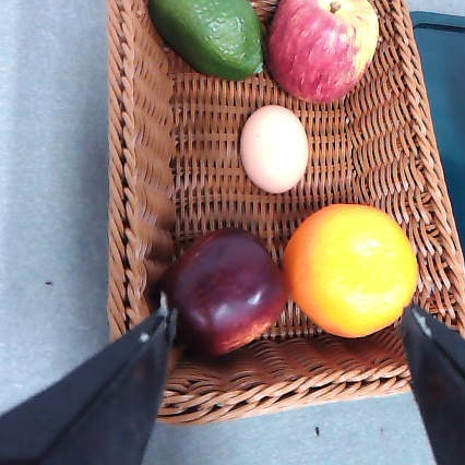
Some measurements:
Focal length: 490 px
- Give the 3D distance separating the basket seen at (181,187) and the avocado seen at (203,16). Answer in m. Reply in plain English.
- The actual distance between the basket seen at (181,187) and the avocado seen at (203,16) is close to 0.105m.
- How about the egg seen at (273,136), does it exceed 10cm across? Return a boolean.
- False
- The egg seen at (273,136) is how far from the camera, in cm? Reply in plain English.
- The z-distance from the camera to the egg seen at (273,136) is 30.5cm.
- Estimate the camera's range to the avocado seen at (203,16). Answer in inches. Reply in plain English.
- The distance between the lens and the avocado seen at (203,16) is 11.9in.
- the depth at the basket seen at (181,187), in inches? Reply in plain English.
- The distance between the lens and the basket seen at (181,187) is 12.5in.
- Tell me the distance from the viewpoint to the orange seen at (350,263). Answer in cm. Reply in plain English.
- The estimated depth of the orange seen at (350,263) from the camera is 26.7cm.
